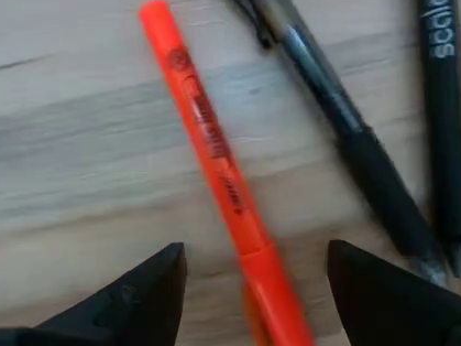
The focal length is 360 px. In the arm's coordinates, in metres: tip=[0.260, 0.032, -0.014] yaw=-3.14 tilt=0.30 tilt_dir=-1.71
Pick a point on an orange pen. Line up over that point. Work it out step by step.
Orange pen: at (218, 181)
Spot straight below the gripper: (254, 257)
Offset right in the picture ≈ -0.011 m
Offset up in the picture ≈ 0.023 m
Picture right, in the arm's axes = (cos(yaw), sin(yaw)) = (cos(-3.14), sin(-3.14)) = (-1.000, -0.002)
Picture up, in the arm's axes = (-sin(yaw), cos(yaw)) = (0.002, -1.000)
Move = offset right × picture right + offset up × picture up = -0.011 × (-1.000, -0.002) + 0.023 × (0.002, -1.000) = (0.011, -0.023) m
Goal = tip + move = (0.260, 0.032) + (0.011, -0.023) = (0.271, 0.009) m
Distance to move = √(0.011² + (-0.023)²) = 0.025 m
Lined up already (within 0.02 m)? 0.025 ≥ 0.02, so no
